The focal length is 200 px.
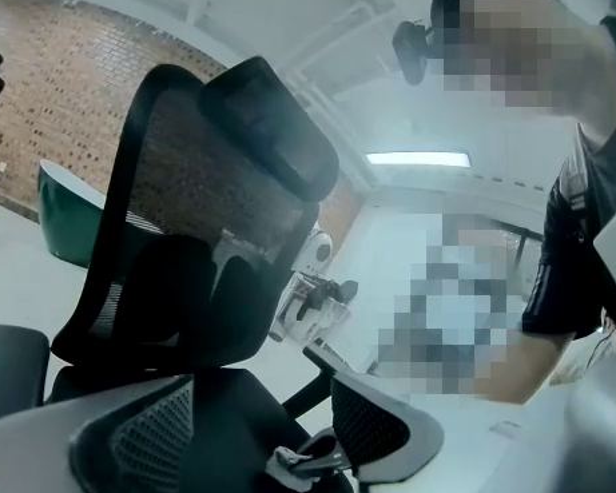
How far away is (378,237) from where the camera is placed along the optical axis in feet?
9.896

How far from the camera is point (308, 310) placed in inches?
99.42

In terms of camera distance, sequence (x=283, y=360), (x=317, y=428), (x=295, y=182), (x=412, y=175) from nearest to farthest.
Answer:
1. (x=295, y=182)
2. (x=317, y=428)
3. (x=283, y=360)
4. (x=412, y=175)

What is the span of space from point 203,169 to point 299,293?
2.501 m

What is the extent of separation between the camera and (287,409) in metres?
0.422

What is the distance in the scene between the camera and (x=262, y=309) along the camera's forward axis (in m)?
0.483

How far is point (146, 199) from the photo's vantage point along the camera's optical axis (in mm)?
253

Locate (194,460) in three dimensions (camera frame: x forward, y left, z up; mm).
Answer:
(170, 158, -326)

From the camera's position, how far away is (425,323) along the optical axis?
2379 millimetres

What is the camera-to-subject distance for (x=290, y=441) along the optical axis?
0.313 meters

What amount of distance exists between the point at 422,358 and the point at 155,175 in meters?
2.958

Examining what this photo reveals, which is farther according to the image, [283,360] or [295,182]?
[283,360]

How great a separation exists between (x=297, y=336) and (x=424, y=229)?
2180 mm

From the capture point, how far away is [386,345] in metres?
2.451

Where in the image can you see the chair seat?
[231,490]

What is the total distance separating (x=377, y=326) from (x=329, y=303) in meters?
0.686

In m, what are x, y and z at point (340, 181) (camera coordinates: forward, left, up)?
(3.144, -0.502, 1.005)

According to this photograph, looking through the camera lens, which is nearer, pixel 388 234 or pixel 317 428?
pixel 317 428
